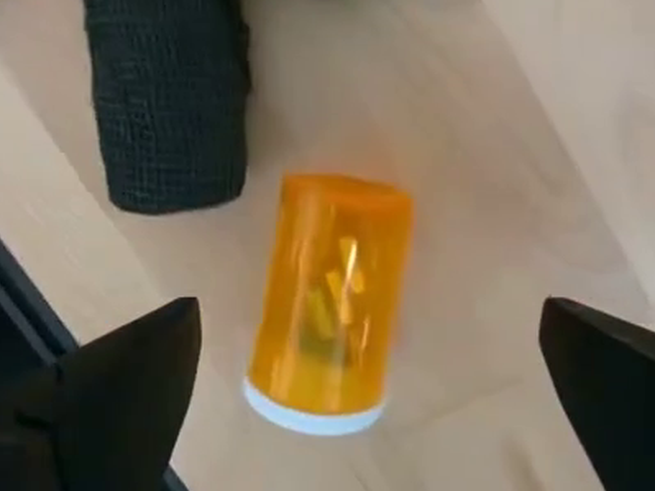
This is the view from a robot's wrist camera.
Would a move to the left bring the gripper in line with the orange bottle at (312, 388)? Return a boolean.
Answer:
true
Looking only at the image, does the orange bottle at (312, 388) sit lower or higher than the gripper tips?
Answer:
lower
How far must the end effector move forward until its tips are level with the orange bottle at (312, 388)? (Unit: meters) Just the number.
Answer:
0.036
